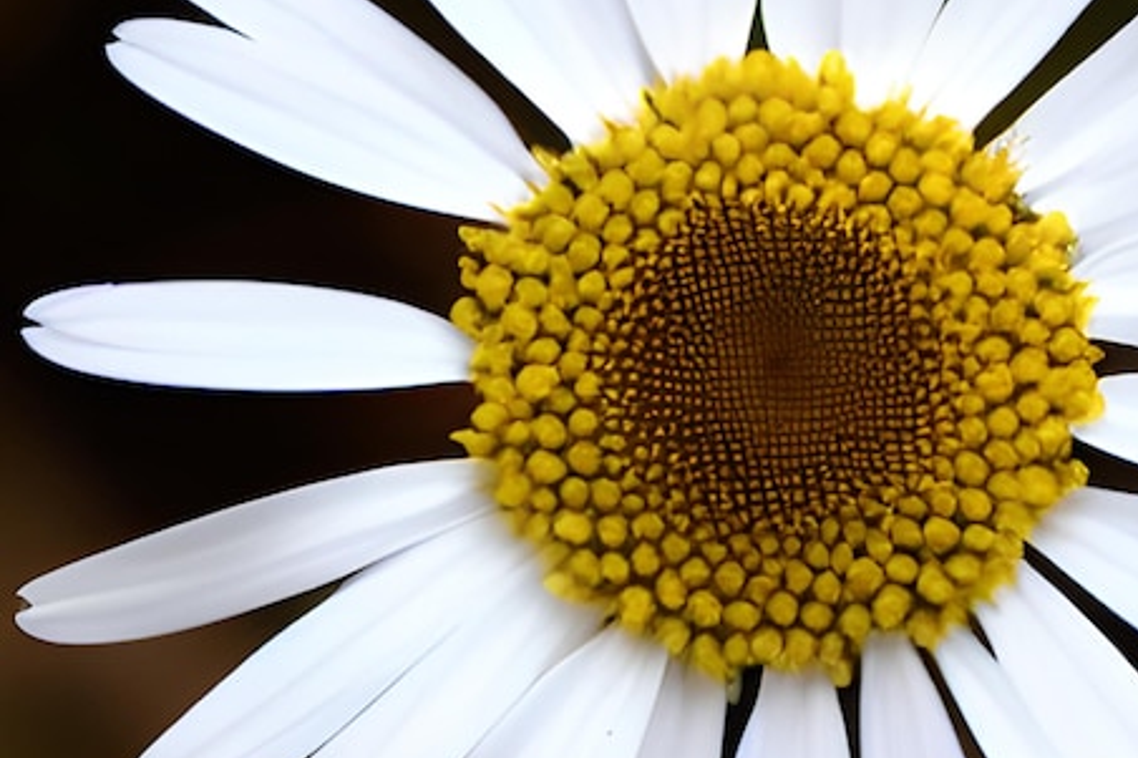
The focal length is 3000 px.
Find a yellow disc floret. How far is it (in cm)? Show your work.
Pixel: (776, 368)
Endpoints: (459, 323), (1098, 409)
Apparent size = √((1098 − 459)² + (409 − 323)²) = 645 px
Actual size ≈ 1.6 cm
Depth = focal length × actual size / apparent size = 3000 × 1.6 / 645 = 7.4 cm
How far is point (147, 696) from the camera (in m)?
0.10
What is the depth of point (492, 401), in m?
0.07
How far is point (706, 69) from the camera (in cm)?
7.6
